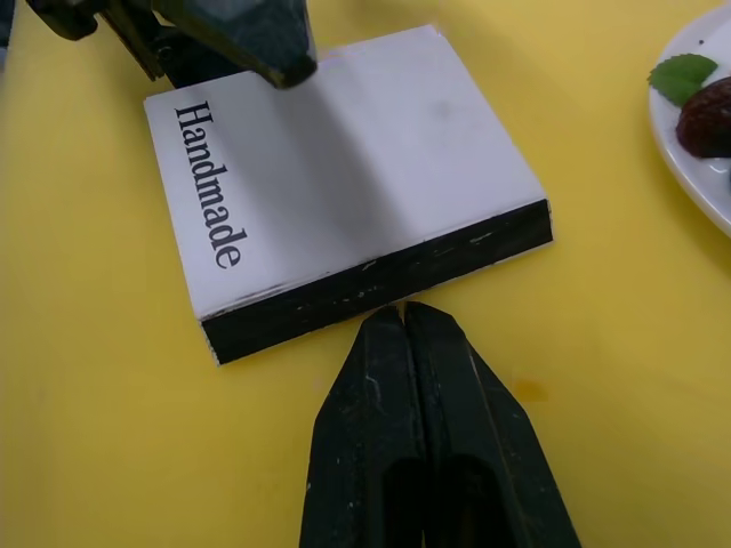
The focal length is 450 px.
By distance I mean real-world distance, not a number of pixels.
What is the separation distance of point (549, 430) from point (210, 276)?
0.244ft

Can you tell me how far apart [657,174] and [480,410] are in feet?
0.295

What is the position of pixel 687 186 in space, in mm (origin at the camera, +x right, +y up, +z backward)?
(75, 20, -101)

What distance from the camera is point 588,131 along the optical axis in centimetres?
12.3

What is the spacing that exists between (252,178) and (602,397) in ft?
0.291

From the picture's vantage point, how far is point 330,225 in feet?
0.322

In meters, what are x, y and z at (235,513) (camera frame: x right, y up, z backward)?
(-0.023, -0.044, -0.080)

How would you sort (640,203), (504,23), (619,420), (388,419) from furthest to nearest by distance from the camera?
(504,23), (640,203), (619,420), (388,419)

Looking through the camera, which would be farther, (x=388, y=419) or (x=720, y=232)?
(x=720, y=232)

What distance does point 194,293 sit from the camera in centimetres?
9.1

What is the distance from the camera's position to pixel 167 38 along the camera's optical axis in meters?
0.125

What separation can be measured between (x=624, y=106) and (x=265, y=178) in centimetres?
10.5

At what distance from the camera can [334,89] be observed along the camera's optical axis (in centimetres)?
11.7

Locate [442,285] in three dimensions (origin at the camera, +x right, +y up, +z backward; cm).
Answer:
(1.8, -0.3, -10.1)

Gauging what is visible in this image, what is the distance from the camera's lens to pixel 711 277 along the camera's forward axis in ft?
0.322

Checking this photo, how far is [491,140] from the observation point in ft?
0.357

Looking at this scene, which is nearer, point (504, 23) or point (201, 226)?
point (201, 226)

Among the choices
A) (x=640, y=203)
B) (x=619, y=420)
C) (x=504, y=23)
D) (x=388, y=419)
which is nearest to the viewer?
(x=388, y=419)

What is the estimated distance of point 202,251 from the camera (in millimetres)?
95

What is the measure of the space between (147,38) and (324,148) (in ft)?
0.211

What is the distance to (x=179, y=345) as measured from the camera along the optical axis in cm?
9.7

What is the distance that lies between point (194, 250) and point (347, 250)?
0.109 feet
